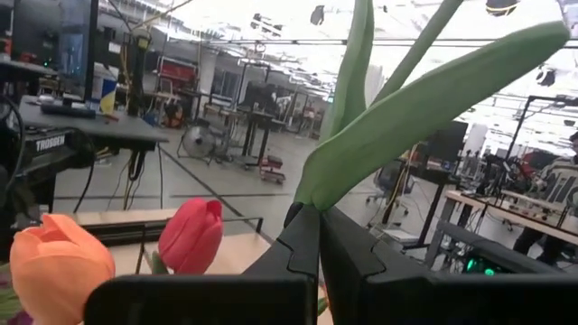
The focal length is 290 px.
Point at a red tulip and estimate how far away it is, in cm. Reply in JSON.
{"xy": [190, 240], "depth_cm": 16.9}
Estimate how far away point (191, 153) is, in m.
4.850
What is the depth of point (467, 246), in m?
2.477
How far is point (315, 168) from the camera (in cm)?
10.6
